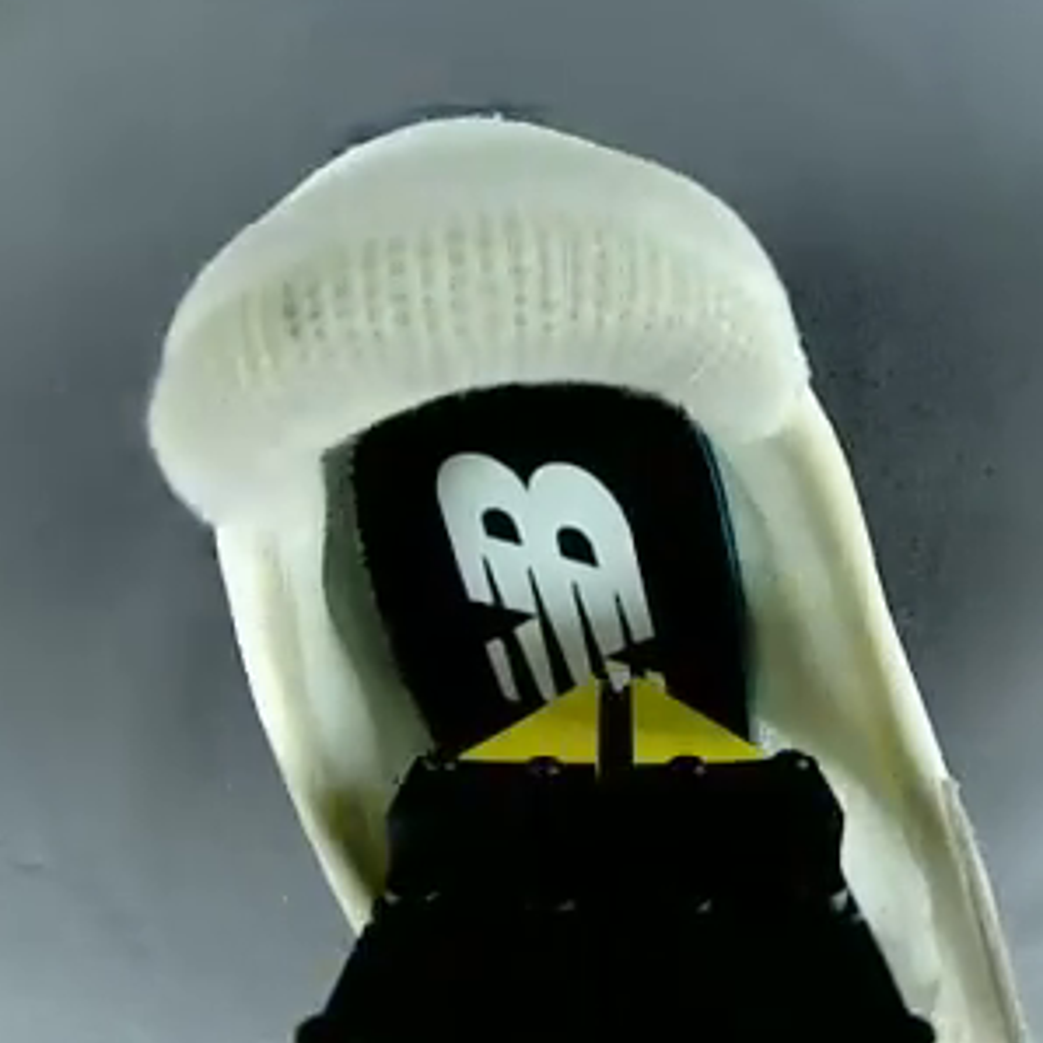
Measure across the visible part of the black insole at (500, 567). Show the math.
Actual size ≈ 6.6 cm
Endpoints: (371, 576), (734, 553)
Apparent size = √((734 − 371)² + (576 − 553)²) = 364 px
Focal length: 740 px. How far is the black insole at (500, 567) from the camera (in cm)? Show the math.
Depth = focal length × actual size ÷ apparent size = 740 × 6.6 ÷ 364 = 13.4 cm
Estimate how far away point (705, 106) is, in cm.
15.6
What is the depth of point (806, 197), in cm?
16.2
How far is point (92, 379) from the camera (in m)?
0.134
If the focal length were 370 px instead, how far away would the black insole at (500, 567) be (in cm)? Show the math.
Depth = focal length × actual size ÷ apparent size = 370 × 6.6 ÷ 364 = 6.7 cm
